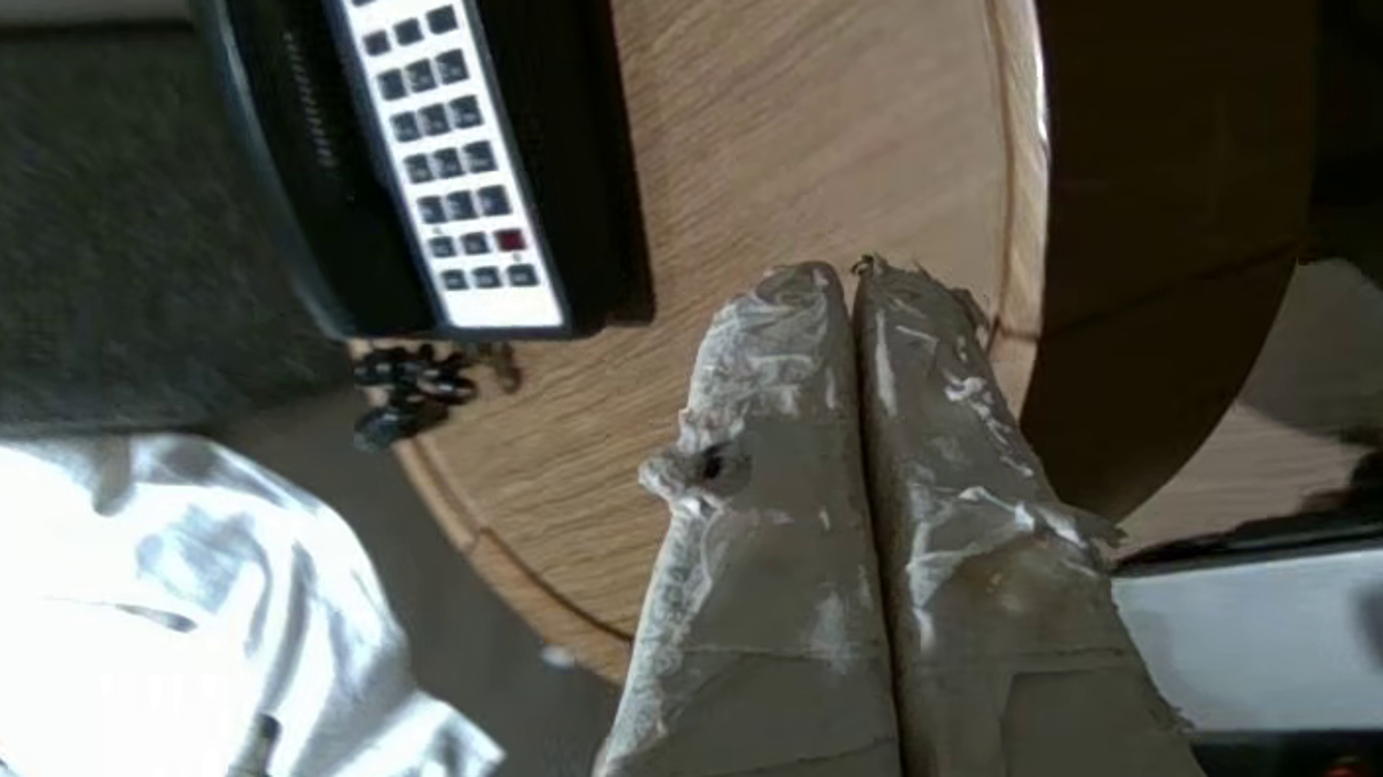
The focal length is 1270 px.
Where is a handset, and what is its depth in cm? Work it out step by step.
Location: (260, 63)
Endpoints: (221, 89), (342, 53)
Size in the image = √((342 - 221)² + (89 - 53)²) = 126 px
Physical size ≈ 4.5 cm
Distance = focal length × physical size / size in the image = 1270 × 4.5 / 126 = 45.4 cm
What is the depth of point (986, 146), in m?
0.318
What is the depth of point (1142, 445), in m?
0.408
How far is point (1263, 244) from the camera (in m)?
0.401
